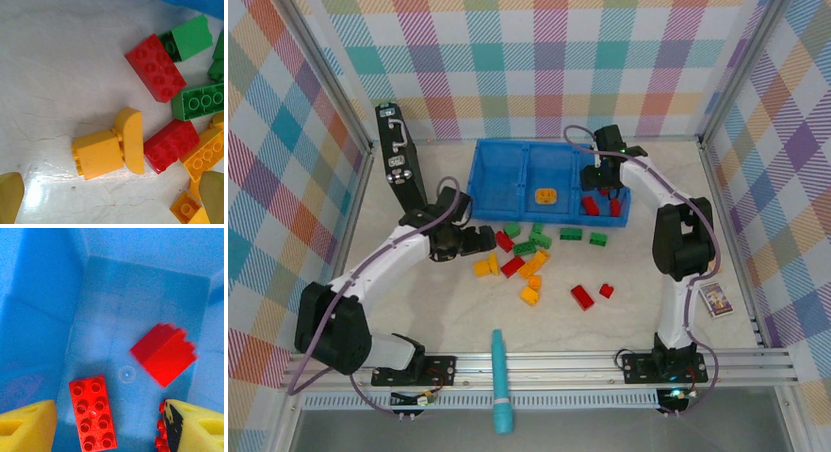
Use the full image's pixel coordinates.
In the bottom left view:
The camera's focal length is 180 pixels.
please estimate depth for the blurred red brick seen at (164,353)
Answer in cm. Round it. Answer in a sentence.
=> The z-distance from the camera to the blurred red brick seen at (164,353) is 13 cm.
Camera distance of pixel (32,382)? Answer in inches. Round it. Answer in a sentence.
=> Looking through the camera, pixel (32,382) is about 5 in away.
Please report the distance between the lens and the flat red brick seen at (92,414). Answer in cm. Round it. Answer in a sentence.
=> In camera coordinates, the flat red brick seen at (92,414) has a depth of 16 cm.
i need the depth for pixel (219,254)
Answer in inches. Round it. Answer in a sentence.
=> The distance from the camera to pixel (219,254) is 6 in.
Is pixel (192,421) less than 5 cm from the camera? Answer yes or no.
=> no
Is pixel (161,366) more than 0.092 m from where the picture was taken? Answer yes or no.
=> yes
